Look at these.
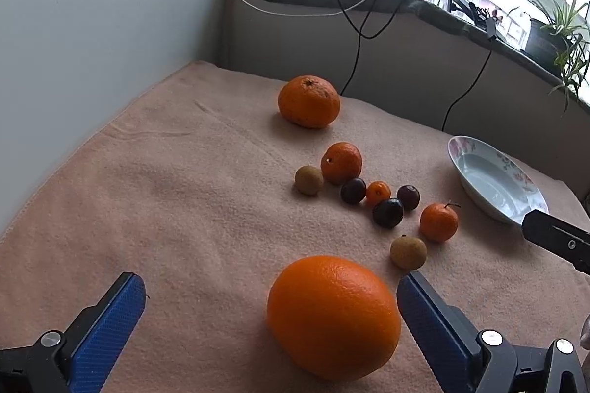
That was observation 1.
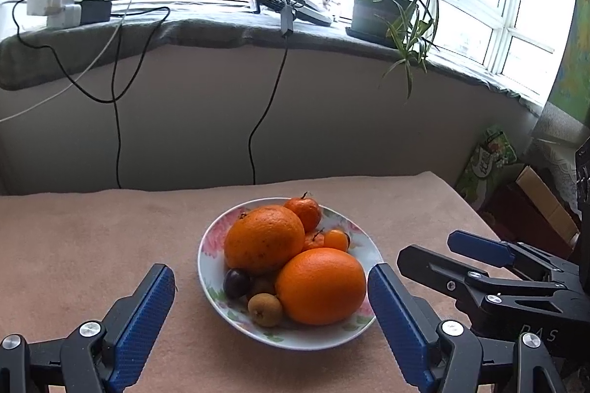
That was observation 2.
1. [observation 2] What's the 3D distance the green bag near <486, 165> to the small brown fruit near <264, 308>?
Looks like 83 cm.
